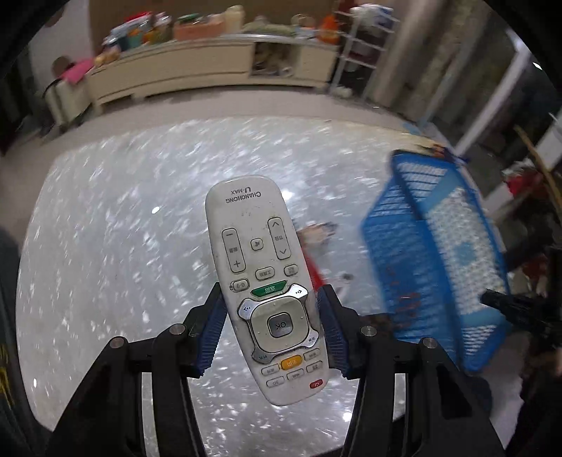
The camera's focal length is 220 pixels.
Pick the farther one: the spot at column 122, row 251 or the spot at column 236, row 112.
The spot at column 236, row 112.
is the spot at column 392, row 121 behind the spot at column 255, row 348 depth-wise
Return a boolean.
True
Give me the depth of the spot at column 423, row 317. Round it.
Approx. 19 centimeters.
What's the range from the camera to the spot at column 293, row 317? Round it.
Approx. 9 centimeters.
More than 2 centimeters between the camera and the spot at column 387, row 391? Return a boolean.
True
